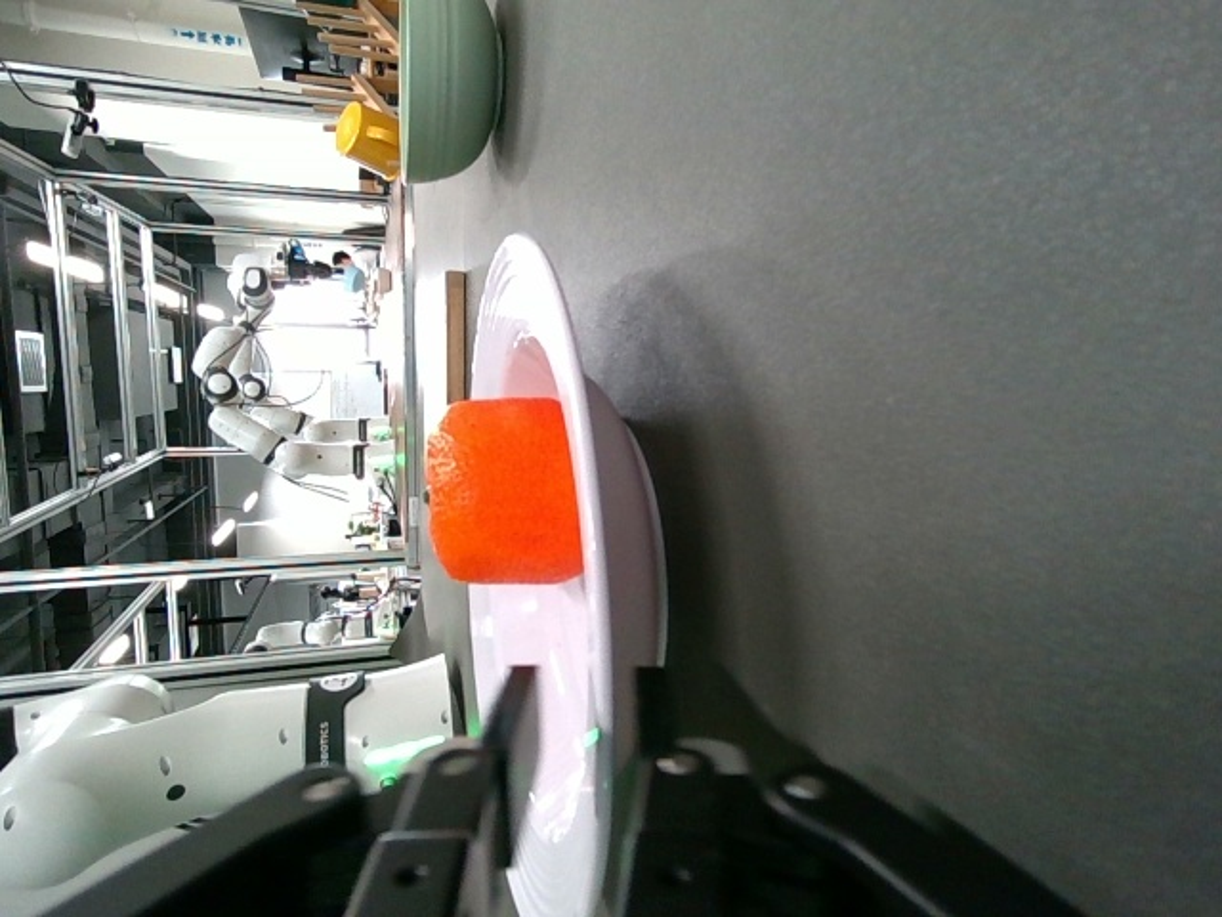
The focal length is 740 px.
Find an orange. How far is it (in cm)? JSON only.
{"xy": [499, 467], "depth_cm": 21.2}
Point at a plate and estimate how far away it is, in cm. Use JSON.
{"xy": [604, 625], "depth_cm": 13.9}
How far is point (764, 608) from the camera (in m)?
0.154
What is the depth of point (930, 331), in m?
0.106
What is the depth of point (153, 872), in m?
0.094
